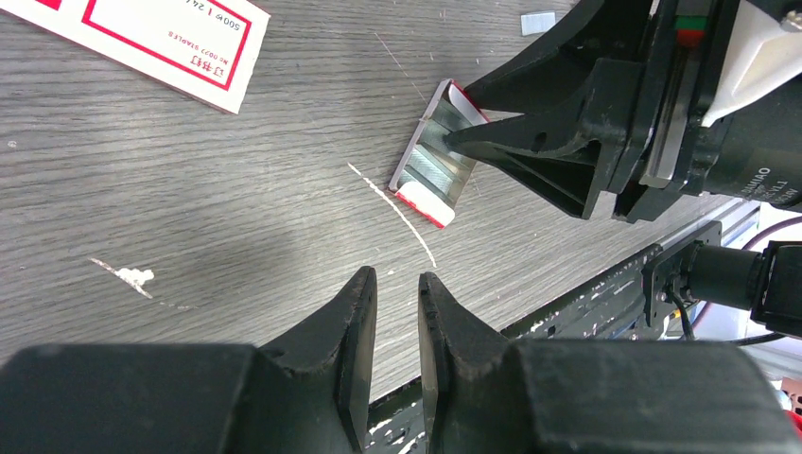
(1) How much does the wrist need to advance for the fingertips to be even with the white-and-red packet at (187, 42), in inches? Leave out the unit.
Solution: 2.0
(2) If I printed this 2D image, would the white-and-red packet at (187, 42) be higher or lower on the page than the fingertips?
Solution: higher
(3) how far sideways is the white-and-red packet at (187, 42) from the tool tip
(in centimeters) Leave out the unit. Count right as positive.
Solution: -6.7
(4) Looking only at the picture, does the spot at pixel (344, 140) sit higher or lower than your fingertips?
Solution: higher
